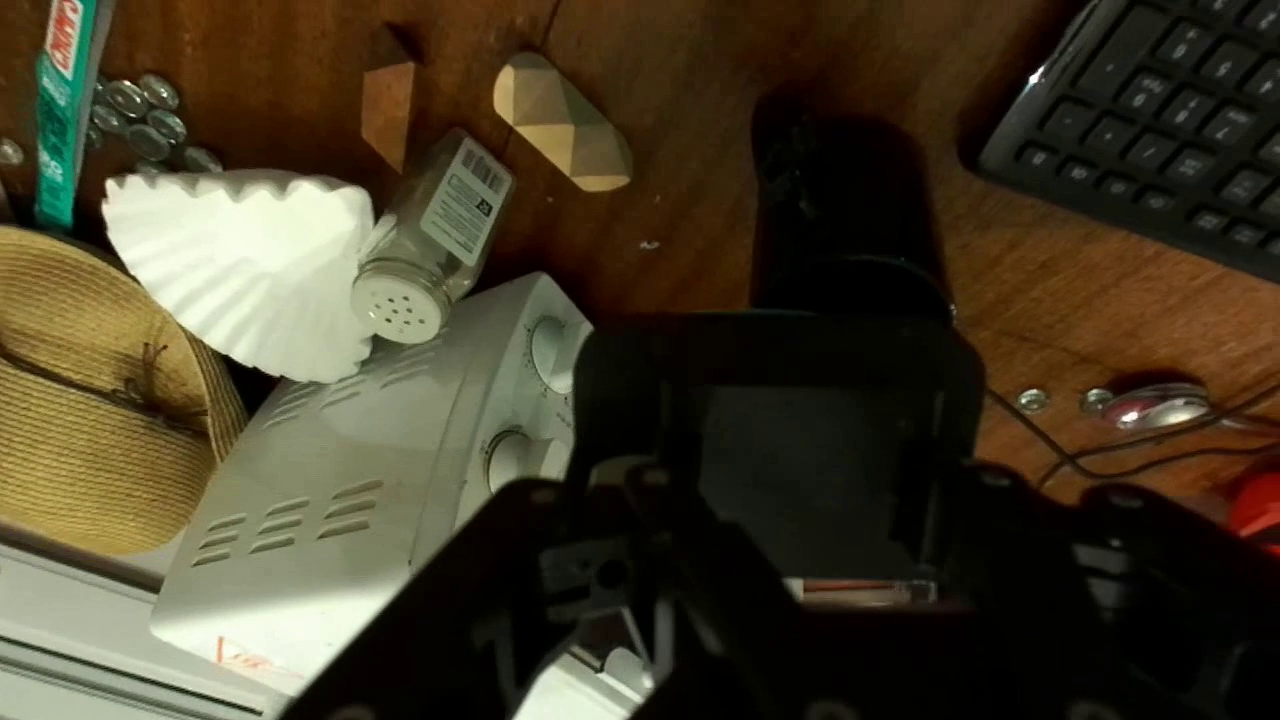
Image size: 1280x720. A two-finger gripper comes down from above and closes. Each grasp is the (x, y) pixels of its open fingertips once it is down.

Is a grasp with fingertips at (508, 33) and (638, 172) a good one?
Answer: Yes

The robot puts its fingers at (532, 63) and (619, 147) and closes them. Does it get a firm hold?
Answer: No

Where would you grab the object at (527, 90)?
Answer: [[489, 49], [645, 173]]

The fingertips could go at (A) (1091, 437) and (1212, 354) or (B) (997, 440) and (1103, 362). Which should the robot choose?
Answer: A

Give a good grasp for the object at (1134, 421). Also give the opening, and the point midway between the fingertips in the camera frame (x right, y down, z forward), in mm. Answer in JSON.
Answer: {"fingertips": [[1105, 437], [1217, 361]], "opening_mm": 79, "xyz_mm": [300, 23, 431]}

